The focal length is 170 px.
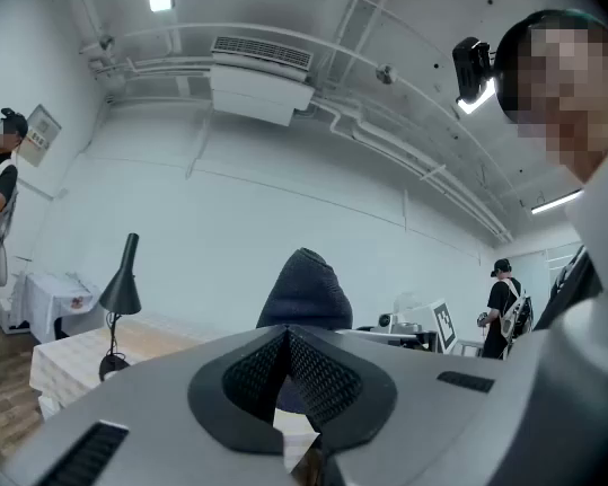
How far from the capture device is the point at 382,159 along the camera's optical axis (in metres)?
2.270

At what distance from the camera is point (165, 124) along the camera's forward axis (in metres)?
1.414

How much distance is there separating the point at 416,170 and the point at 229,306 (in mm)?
2574

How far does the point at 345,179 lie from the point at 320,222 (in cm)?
68.0

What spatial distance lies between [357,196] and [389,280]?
103.6 cm

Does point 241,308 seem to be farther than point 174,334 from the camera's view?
Yes

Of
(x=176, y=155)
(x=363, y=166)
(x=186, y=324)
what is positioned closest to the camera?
(x=186, y=324)

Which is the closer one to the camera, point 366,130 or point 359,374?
point 359,374

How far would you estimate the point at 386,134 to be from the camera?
1497 millimetres

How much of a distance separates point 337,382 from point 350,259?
175.1 centimetres

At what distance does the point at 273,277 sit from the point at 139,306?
113.2 cm

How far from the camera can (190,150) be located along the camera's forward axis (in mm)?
1469

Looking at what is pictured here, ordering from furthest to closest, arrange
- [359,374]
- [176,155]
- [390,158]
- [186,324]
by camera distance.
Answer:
1. [390,158]
2. [176,155]
3. [186,324]
4. [359,374]

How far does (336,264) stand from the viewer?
1.695 m

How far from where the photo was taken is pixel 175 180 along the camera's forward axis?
4.500 feet

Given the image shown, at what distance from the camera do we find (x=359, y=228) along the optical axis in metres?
1.870

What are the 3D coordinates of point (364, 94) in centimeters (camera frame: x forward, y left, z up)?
(157.6, -75.4, 172.6)

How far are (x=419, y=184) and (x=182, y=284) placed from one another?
337.7 centimetres

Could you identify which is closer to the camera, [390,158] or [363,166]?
[390,158]

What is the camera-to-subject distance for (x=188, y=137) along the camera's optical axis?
1.489 meters

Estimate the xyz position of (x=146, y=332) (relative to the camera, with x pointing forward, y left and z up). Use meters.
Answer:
(0.691, 0.912, -0.538)

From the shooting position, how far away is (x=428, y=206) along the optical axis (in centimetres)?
236.8

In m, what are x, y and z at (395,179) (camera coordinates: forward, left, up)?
(2.249, -1.323, 0.895)
